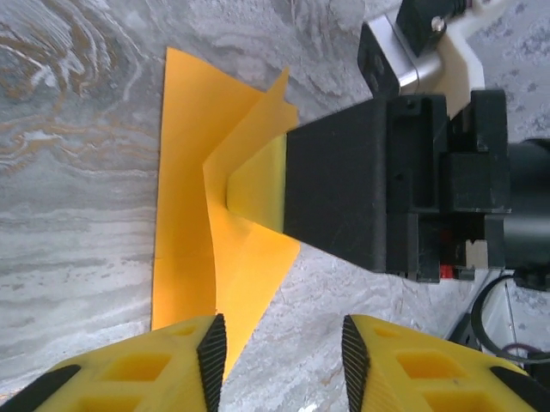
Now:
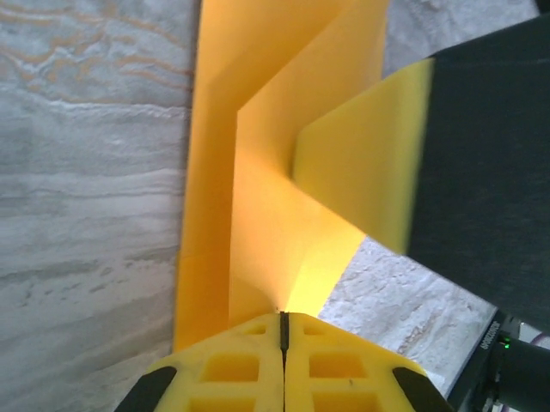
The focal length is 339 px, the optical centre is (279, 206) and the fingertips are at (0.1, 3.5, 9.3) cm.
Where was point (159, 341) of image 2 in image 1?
[143, 314]
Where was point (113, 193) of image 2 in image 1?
[115, 220]
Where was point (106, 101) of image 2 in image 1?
[112, 169]
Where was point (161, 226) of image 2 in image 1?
[143, 240]
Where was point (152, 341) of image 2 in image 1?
[138, 314]
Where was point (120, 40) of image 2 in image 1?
[120, 137]
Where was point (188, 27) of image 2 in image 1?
[158, 126]
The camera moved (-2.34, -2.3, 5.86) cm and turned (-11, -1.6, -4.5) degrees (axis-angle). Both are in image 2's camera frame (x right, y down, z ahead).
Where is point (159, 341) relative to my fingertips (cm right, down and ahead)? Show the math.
Same point in image 1: (143, 314)
Lens distortion: small
Corrected for the turn = (143, 314) rotated by (11, 1.6, 4.5) degrees = (154, 235)
Shift in y = 235 - 341 = -106 px
Pixels from centre = 235 - 206 = 29 px
Depth = (focal length * move down - pixels from centre * move ahead) / shift = (339 * (-2.3) - 29 * 5.86) / (-106) = (-779.7 - 169.94) / (-106) = -949.64 / (-106) = 9.0 cm
Right of the camera = (x - centre x) * depth / focal length = (159 - 279) * 9.0 / 339 = -3.2 cm
Down from the camera = (y - centre y) * depth / focal length = (341 - 206) * 9.0 / 339 = 3.6 cm
Offset = (right, down, depth) - fingertips = (-3.2, 3.6, 9.0) - (0.1, 3.5, 9.3) = (-3.3, 0.1, -0.3) cm
Between the fingers? maybe
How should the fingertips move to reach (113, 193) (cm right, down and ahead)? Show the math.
Same point in image 1: (115, 220)
Lens distortion: small
Corrected for the turn = (115, 220) rotated by (11, 1.6, 4.5) degrees = (126, 142)
Shift in y = 142 - 193 = -51 px
Pixels from centre = 142 - 206 = -64 px
Depth = (focal length * move down - pixels from centre * move ahead) / shift = (339 * (-2.3) - (-64) * 5.86) / (-51) = (-779.7 - (-375.04)) / (-51) = -404.66 / (-51) = 7.9 cm
Right of the camera = (x - centre x) * depth / focal length = (113 - 279) * 7.9 / 339 = -3.9 cm
Down from the camera = (y - centre y) * depth / focal length = (193 - 206) * 7.9 / 339 = -0.3 cm
Offset = (right, down, depth) - fingertips = (-3.9, -0.3, 7.9) - (0.1, 3.5, 9.3) = (-4.0, -3.8, -1.4) cm
Between the fingers? no
